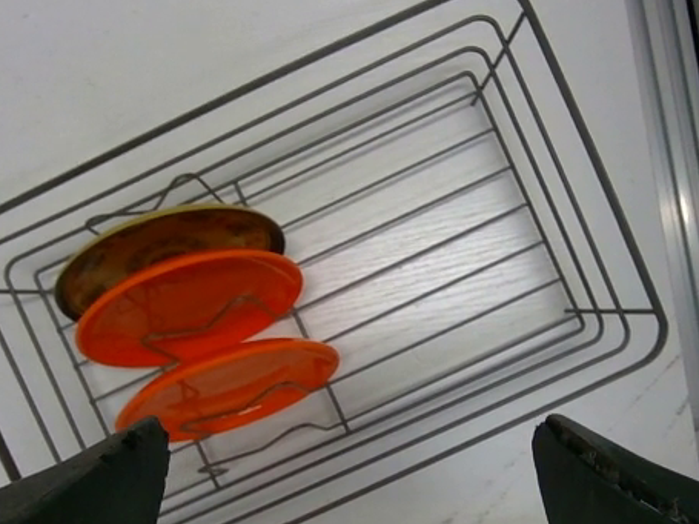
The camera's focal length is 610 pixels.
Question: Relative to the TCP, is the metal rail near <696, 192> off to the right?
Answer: yes

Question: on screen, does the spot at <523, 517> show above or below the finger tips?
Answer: below

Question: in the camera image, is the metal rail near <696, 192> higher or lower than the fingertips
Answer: higher

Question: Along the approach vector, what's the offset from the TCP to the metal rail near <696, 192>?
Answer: about 31.3 cm

